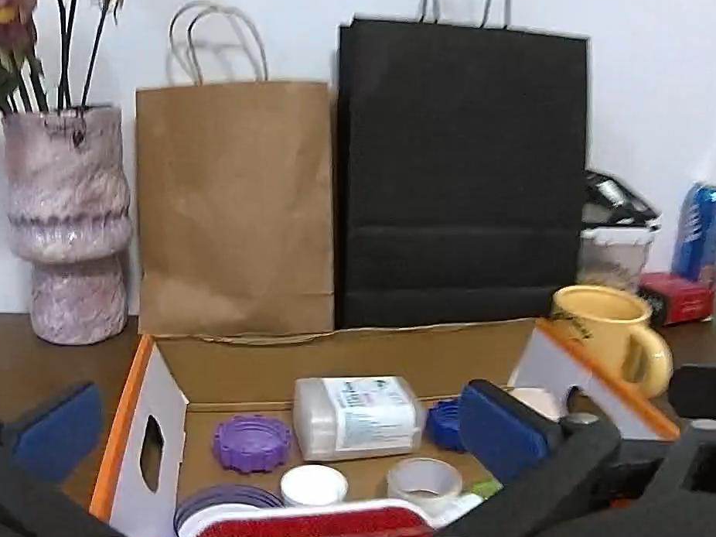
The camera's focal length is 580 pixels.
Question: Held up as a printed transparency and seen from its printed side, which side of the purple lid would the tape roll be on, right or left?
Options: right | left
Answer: right

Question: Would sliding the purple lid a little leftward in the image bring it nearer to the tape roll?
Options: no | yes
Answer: no

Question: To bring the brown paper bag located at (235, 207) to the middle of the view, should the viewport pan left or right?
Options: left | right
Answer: left

